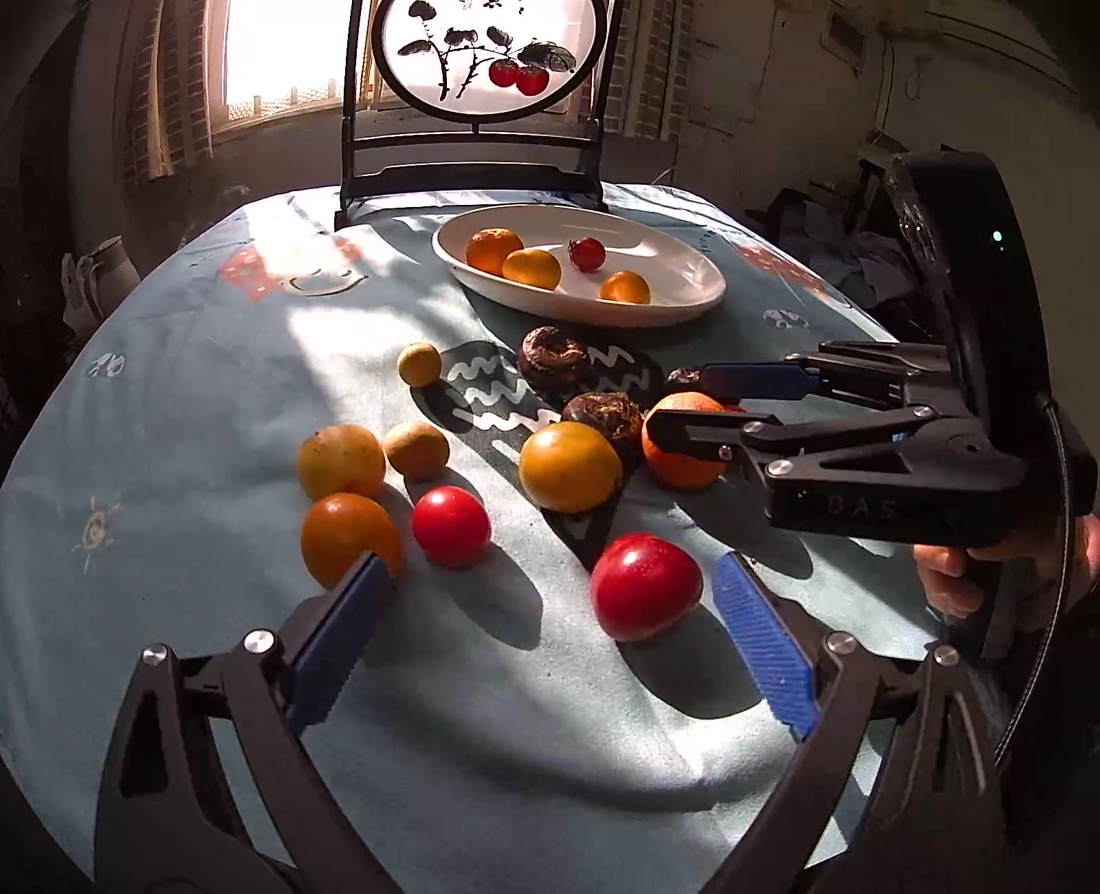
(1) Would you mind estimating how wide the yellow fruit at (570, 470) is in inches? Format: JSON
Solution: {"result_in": 1.5}
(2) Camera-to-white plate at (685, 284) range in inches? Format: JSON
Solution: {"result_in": 14.5}
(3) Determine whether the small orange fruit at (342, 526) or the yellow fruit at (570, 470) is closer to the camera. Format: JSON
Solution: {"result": "small orange fruit"}
